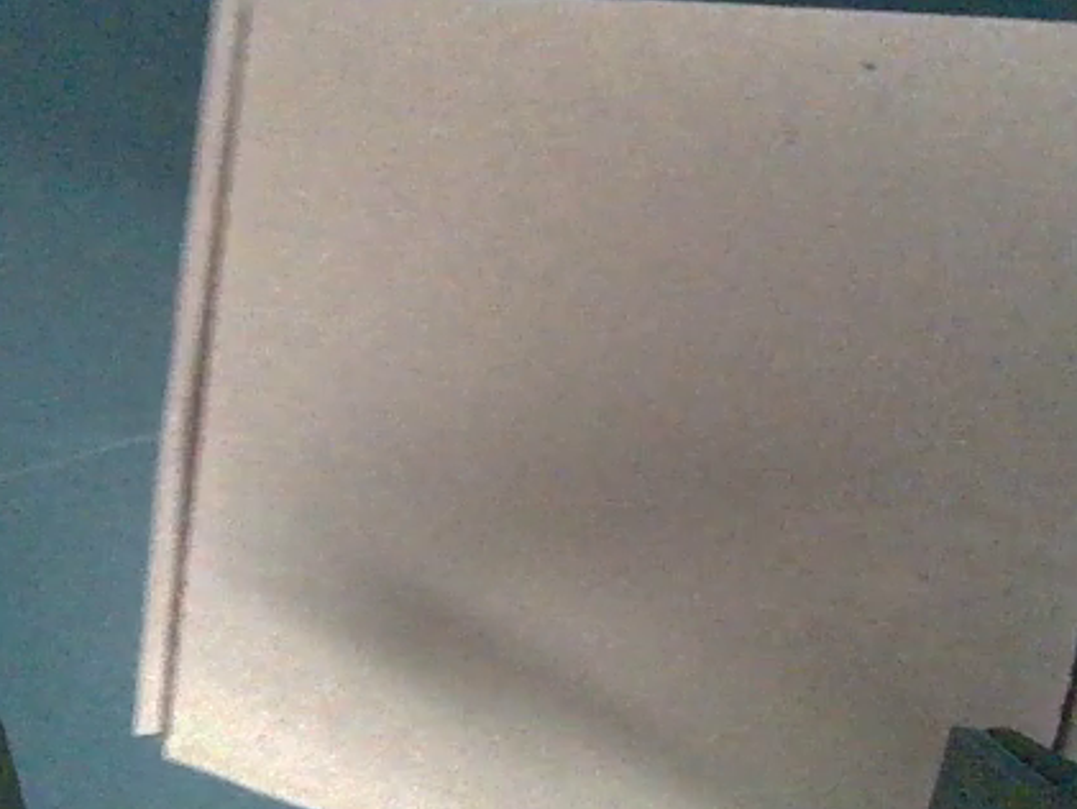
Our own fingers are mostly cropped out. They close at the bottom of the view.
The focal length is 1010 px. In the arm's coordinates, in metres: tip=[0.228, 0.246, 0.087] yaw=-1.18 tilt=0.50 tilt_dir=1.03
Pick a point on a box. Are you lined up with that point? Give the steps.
Box: pixel (694, 400)
Spot straight below the gripper: (534, 707)
Error right in the image ≈ 0.018 m
Error up in the image ≈ 0.036 m
Image right, in the arm's axes = (cos(yaw), sin(yaw)) = (cos(-1.18), sin(-1.18)) = (0.381, -0.925)
Image up, in the arm's axes = (-sin(yaw), cos(yaw)) = (0.925, 0.381)
Move = error right · image right + error up · image up = 0.018 · (0.381, -0.925) + 0.036 · (0.925, 0.381) = (0.040, -0.003) m
New position = tip + move = (0.228, 0.246) + (0.040, -0.003) = (0.268, 0.243) m
Distance to move = √(0.040² + (-0.003)²) = 0.040 m
Lined up (within 0.02 m)? 0.040 ≥ 0.02, so no
